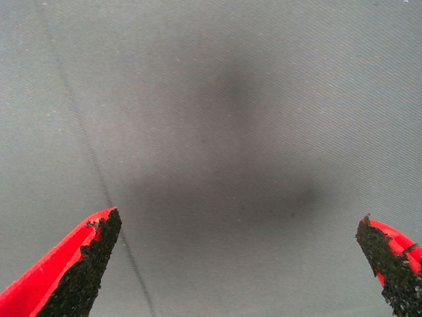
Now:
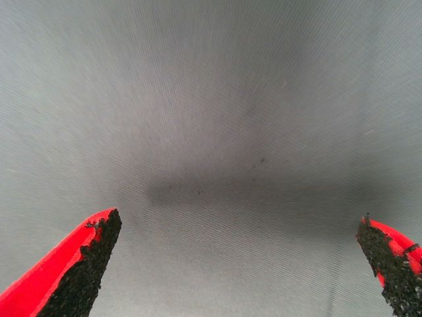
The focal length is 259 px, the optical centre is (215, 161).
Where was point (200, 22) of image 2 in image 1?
out of view
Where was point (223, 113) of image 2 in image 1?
out of view
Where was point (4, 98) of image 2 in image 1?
out of view
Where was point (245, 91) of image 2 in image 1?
out of view
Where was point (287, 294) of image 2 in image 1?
[69, 194]
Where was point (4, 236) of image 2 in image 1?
out of view
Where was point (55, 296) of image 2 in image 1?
on the gripper
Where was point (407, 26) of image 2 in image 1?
out of view
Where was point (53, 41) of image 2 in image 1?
out of view
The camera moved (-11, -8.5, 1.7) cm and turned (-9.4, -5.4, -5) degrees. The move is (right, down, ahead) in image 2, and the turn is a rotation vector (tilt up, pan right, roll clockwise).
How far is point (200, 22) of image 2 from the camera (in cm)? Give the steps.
Same point in image 1: out of view, so can't triangulate
Depth by eye ≈ 8.1 cm
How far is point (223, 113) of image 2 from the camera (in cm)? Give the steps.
Same point in image 1: out of view, so can't triangulate
Depth by eye ≈ 9.2 cm
